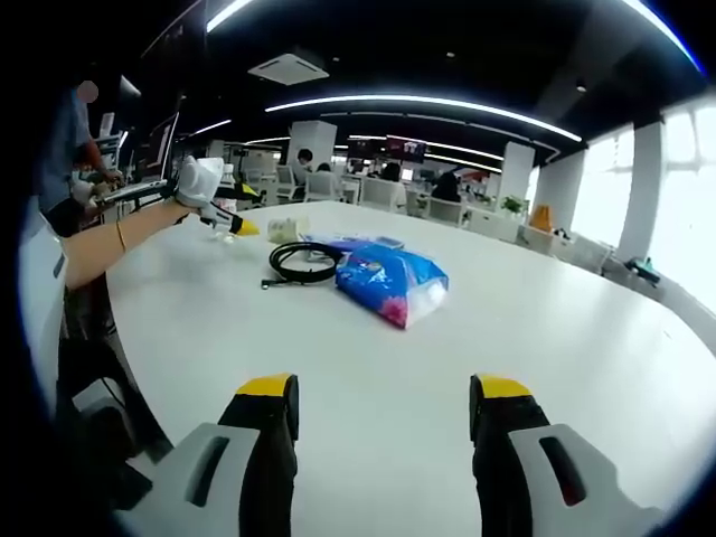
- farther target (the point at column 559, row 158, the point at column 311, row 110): The point at column 311, row 110.
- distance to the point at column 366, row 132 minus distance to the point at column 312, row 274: 476 cm.
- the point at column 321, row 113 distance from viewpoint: 477 cm.
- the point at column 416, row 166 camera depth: 500 cm.
